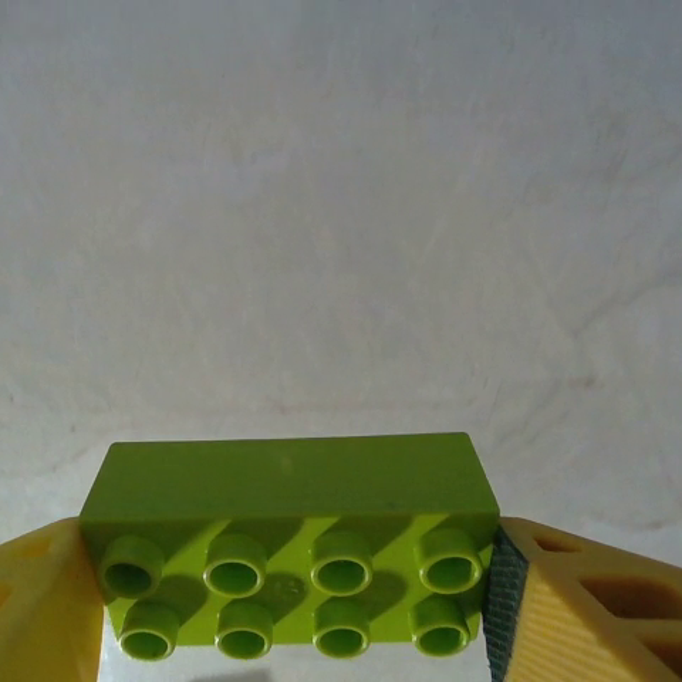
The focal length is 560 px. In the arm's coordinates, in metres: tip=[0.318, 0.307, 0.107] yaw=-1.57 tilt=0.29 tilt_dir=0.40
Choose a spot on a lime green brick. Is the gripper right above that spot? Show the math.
Lime green brick: pixel (290, 554)
Where the gripper would land: (295, 553)
Error right in the image ≈ 0.000 m
Error up in the image ≈ 0.003 m
Image right, in the arm's axes = (cos(yaw), sin(yaw)) = (cos(-1.57), sin(-1.57)) = (0.001, -1.000)
Image up, in the arm's axes = (-sin(yaw), cos(yaw)) = (1.000, 0.001)
Move = error right × image right + error up × image up = 0.000 × (0.001, -1.000) + 0.003 × (1.000, 0.001) = (0.003, 0.000) m
New position = tip + move = (0.318, 0.307) + (0.003, 0.000) = (0.321, 0.307) m
Distance to move = √(0.003² + 0.000²) = 0.003 m
Lined up (within 0.02 m)? 0.003 < 0.02, so yes
